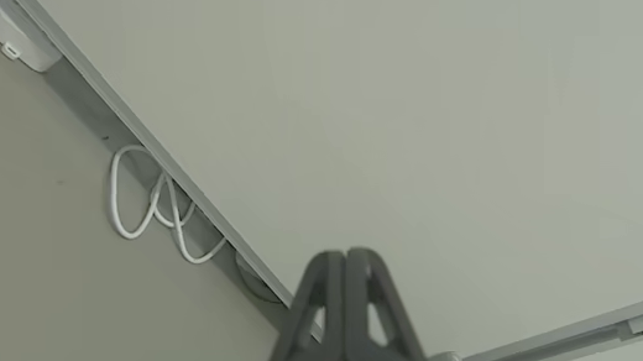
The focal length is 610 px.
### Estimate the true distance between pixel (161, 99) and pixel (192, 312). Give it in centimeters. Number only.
28.5

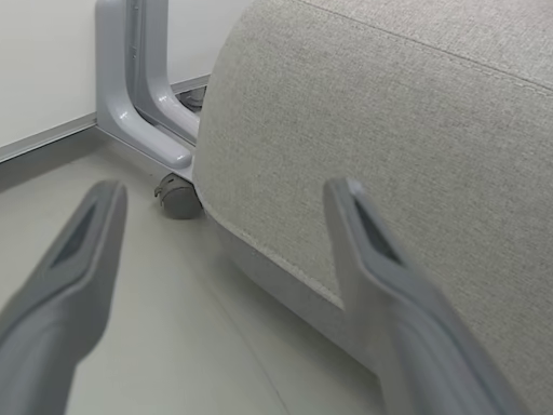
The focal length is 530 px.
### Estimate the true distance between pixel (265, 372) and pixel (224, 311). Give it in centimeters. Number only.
8.0

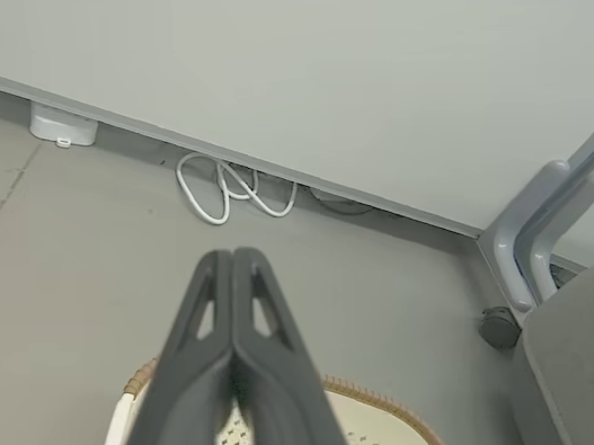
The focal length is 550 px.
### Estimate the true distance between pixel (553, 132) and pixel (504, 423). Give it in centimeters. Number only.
42.0

